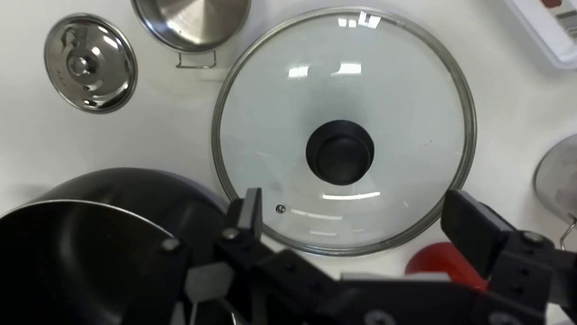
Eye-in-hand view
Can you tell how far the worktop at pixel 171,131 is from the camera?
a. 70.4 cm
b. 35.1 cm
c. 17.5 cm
b.
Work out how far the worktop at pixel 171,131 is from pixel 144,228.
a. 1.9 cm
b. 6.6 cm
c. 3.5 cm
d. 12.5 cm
d.
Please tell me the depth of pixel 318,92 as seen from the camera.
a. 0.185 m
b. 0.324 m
b.
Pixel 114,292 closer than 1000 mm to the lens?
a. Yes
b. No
a.
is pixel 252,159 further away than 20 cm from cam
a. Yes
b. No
a.
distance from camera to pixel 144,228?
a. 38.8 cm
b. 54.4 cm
a.
